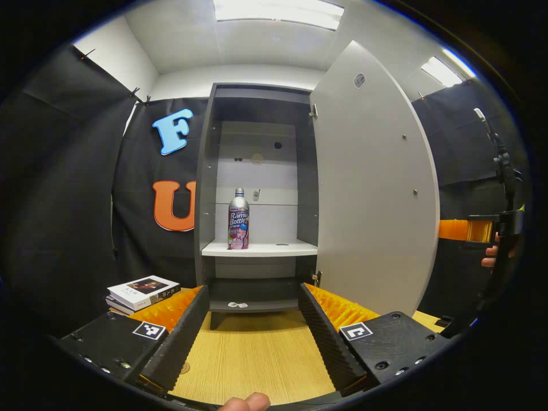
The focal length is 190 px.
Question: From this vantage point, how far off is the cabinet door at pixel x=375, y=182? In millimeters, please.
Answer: The cabinet door at pixel x=375, y=182 is at a depth of 296 mm.

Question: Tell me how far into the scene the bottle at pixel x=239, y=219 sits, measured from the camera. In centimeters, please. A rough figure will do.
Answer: In this image, the depth of the bottle at pixel x=239, y=219 is roughly 51 cm.

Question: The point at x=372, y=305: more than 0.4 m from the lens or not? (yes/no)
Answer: No

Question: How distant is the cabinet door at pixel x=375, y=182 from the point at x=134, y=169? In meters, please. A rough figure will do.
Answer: The direct distance between the point at x=134, y=169 and the cabinet door at pixel x=375, y=182 works out to 1.10 m.

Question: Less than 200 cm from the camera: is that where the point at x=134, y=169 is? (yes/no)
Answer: Yes

